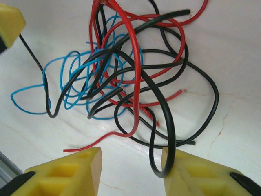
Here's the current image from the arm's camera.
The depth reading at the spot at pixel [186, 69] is 15 centimeters.
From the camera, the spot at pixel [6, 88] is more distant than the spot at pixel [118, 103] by 11 centimeters.
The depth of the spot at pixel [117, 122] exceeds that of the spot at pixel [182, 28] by 3 centimeters.
